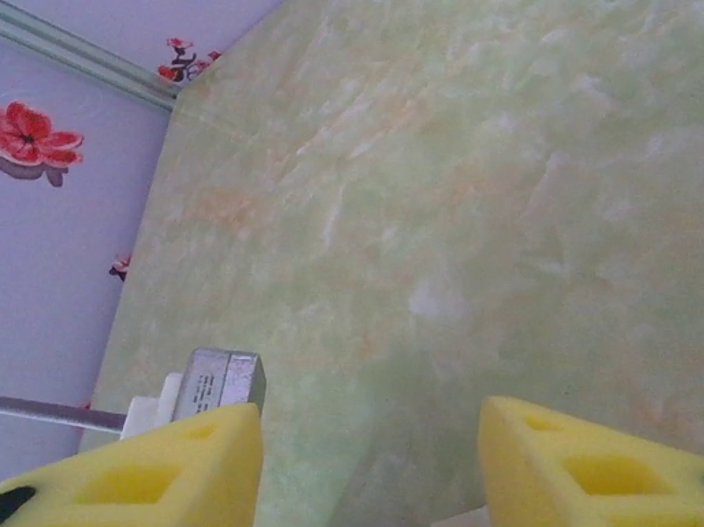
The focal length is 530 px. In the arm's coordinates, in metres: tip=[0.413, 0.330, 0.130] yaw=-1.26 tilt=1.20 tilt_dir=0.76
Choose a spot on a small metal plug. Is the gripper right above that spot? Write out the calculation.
Small metal plug: pixel (218, 381)
Going straight down, the gripper lands at: (660, 471)
Error right in the image ≈ -0.093 m
Error up in the image ≈ 0.030 m
Image right, in the arm's axes = (cos(yaw), sin(yaw)) = (cos(-1.26), sin(-1.26)) = (0.306, -0.952)
Image up, in the arm's axes = (-sin(yaw), cos(yaw)) = (0.952, 0.306)
Move = error right * image right + error up * image up = -0.093 * (0.306, -0.952) + 0.030 * (0.952, 0.306) = (0.000, 0.098) m
New position = tip + move = (0.413, 0.330) + (0.000, 0.098) = (0.413, 0.428) m
Distance to move = sqrt(0.000^2 + 0.098^2) = 0.098 m
Lined up (within 0.02 m)? 0.098 >= 0.02, so no
